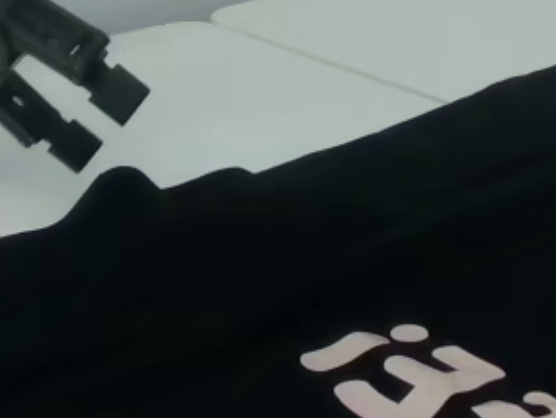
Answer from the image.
**Is the point at column 356, row 108 located more distant from the camera compared to the point at column 517, row 237?**
Yes.

**How far apart, point to point, are the point at column 352, row 110 and the point at column 346, row 170, in centimeters?**
10.5 centimeters.

**Which of the point at column 352, row 110 and the point at column 190, row 325 is at the front, depth-wise?**
The point at column 190, row 325.

**For this image, determine the depth of the point at column 346, row 170. I need it in centimeters.**
57.8 centimeters.

